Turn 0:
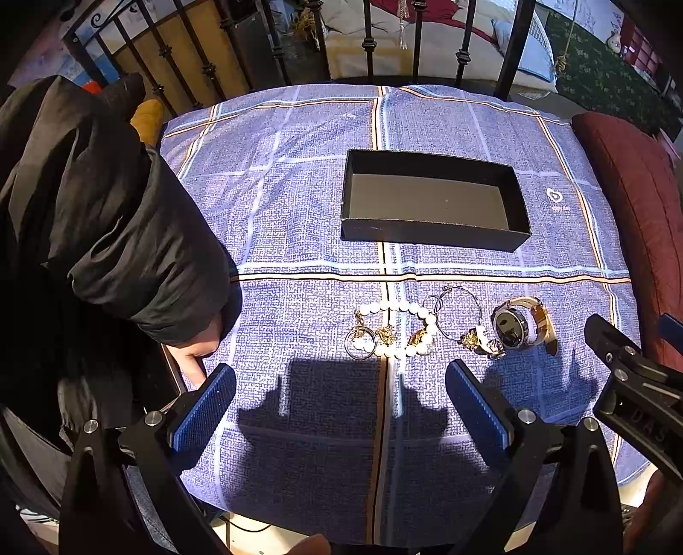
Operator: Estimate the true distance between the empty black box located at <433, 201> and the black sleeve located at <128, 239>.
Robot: Best guess: 30.5 cm.
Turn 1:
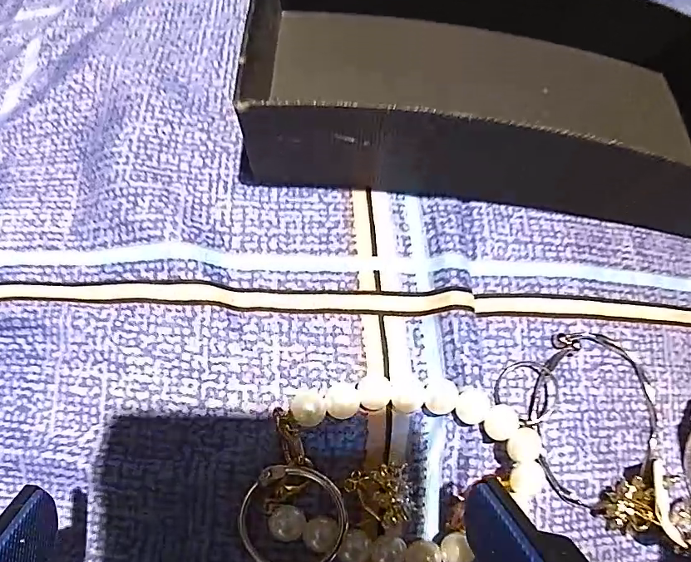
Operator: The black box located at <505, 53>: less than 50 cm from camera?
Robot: Yes
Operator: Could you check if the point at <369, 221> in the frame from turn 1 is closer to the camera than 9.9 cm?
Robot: No
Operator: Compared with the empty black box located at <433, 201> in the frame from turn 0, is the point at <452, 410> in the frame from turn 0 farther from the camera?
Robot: No
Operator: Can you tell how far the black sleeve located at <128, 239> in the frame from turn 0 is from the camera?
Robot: That's 12.8 cm.
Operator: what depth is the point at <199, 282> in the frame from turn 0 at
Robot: 18.7 cm.
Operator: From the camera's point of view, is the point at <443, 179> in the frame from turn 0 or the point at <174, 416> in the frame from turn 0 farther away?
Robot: Looks like the point at <443, 179> in the frame from turn 0.
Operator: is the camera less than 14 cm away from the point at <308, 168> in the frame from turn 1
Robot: No
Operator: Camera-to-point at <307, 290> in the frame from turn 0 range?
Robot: It's roughly 26.2 cm from the lens.
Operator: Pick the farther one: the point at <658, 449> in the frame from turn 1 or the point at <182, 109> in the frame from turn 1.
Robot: That's the point at <182, 109> in the frame from turn 1.
